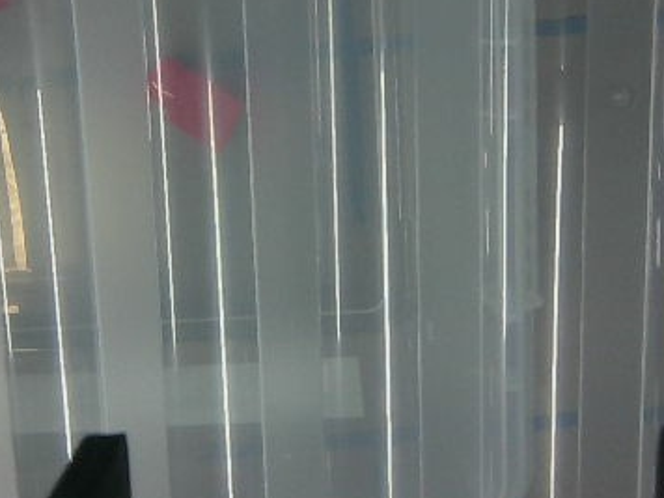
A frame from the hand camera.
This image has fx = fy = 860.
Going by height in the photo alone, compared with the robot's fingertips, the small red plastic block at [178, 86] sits higher.
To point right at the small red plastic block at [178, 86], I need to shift 0.07 metres left and 0.06 metres up.
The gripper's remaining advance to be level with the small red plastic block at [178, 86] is 0.16 metres.
